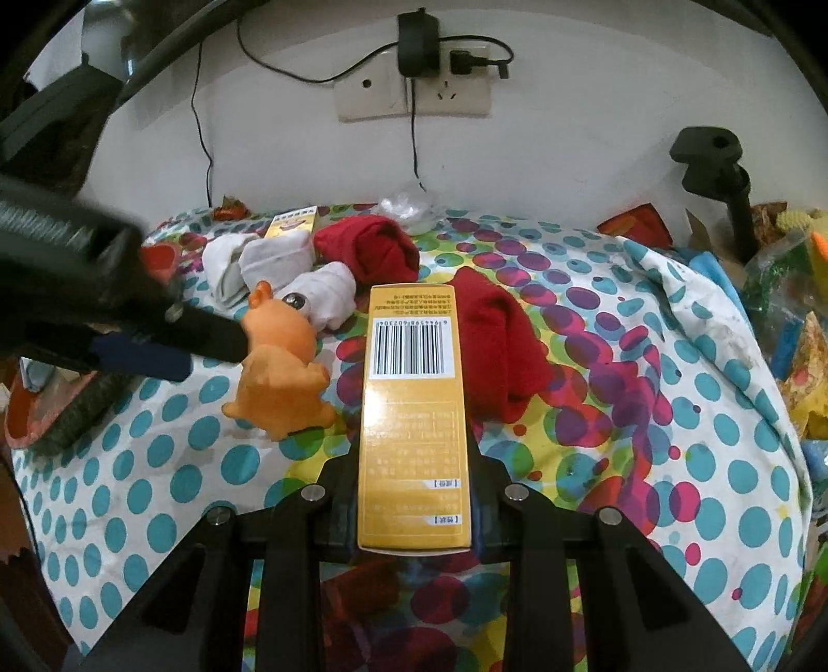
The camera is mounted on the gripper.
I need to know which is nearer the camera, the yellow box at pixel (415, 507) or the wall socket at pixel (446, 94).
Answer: The yellow box
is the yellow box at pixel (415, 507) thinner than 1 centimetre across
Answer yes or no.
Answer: No
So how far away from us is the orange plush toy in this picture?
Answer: Around 12.9 centimetres
